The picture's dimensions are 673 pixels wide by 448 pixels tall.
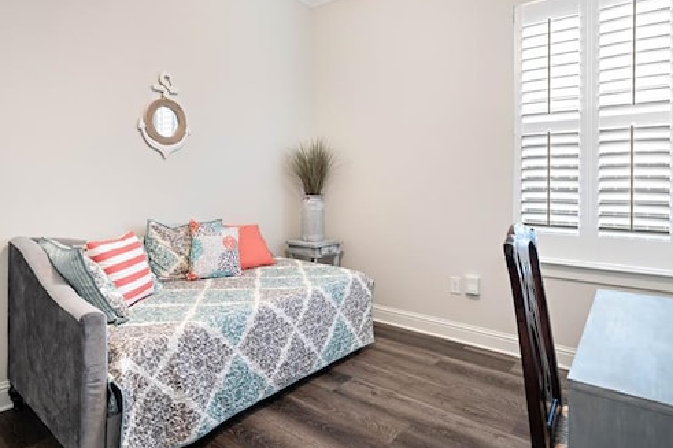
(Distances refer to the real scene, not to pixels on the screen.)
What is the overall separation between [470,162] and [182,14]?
2313 millimetres

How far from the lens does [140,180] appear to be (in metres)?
2.58

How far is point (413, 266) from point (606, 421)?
251cm

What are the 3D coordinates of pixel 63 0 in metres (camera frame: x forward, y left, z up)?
(2.13, 1.54, 1.26)

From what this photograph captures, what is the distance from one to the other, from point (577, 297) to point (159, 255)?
2629 mm

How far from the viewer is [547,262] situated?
278 centimetres

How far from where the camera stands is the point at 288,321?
2.27 m

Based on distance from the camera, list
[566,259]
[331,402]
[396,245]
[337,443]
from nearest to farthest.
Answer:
[337,443] < [331,402] < [566,259] < [396,245]

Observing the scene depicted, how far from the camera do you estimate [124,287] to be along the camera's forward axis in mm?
2043

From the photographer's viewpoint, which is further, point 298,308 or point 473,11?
point 473,11

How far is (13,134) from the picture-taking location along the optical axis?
77.8 inches

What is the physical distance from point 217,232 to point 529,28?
247cm

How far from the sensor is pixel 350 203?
12.1 ft

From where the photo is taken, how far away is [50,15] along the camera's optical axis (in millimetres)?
2077

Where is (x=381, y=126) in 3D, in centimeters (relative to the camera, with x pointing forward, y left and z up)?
(344, -37, 81)

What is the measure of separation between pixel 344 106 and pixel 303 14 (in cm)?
99

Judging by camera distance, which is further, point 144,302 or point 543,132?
point 543,132

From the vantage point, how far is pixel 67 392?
150cm

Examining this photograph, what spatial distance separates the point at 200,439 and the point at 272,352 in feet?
1.68

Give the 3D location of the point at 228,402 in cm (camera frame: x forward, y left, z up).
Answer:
(194, 52, -84)

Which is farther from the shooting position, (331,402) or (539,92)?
(539,92)

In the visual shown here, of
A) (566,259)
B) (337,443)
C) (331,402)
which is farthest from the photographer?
(566,259)

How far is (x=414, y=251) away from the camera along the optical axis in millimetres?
3353
